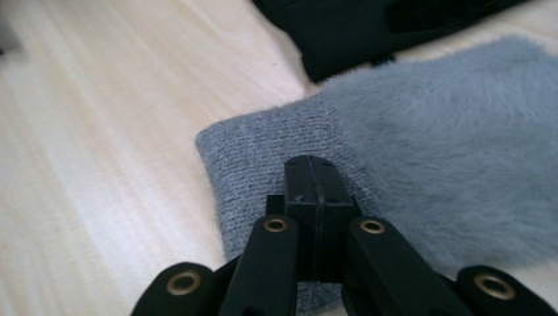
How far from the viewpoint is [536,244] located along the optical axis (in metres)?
0.093

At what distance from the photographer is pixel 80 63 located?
180mm

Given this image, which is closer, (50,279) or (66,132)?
(50,279)

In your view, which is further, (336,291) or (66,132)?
(66,132)

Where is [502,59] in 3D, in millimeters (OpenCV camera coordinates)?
(112, -49, 143)

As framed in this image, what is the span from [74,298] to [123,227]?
0.035 m

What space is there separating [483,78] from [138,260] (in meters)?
0.183

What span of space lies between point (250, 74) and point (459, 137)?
0.360 feet

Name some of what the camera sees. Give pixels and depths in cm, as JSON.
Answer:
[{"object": "black glove", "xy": [367, 33], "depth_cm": 15.0}]

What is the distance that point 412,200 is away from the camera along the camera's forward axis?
4.22 inches

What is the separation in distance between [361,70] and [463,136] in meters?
0.062

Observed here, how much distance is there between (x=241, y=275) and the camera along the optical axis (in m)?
0.055

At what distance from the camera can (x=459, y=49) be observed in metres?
0.159

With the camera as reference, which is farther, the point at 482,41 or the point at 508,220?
the point at 482,41

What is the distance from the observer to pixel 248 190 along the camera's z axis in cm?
11.1

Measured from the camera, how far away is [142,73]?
172 millimetres

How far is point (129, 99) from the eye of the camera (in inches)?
6.50

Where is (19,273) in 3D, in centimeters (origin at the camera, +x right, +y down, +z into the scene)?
(-12.2, 5.4, 13.4)
